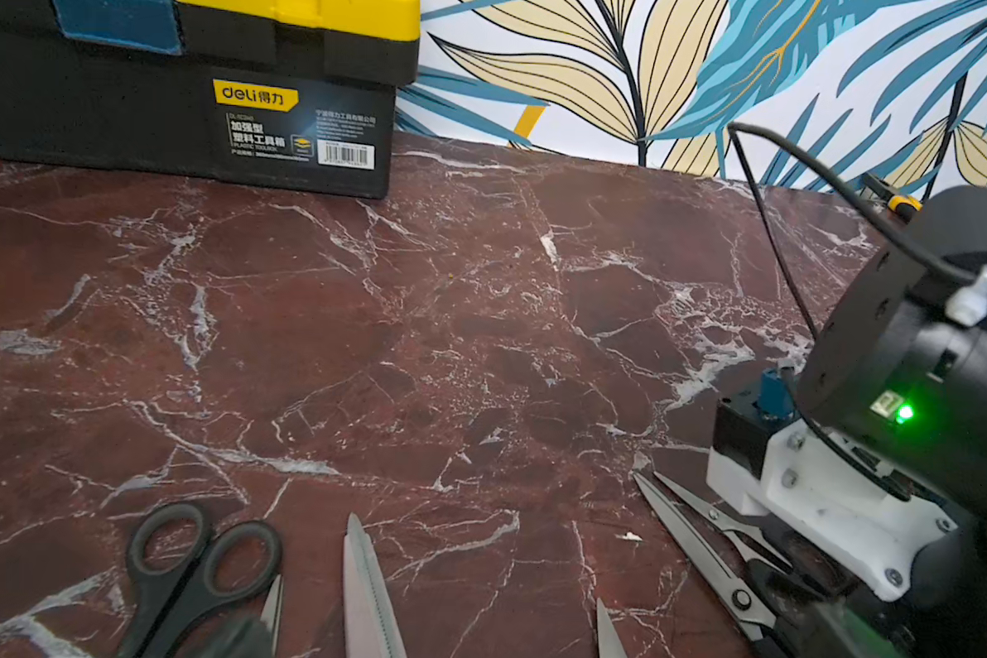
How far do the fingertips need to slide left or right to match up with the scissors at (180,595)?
left: 0.150m
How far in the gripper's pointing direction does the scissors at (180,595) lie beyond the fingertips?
~0.098m
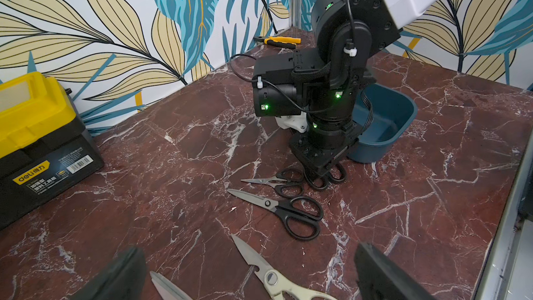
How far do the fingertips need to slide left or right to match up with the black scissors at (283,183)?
right: 0.063m
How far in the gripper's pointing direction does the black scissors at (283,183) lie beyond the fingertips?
~0.257m
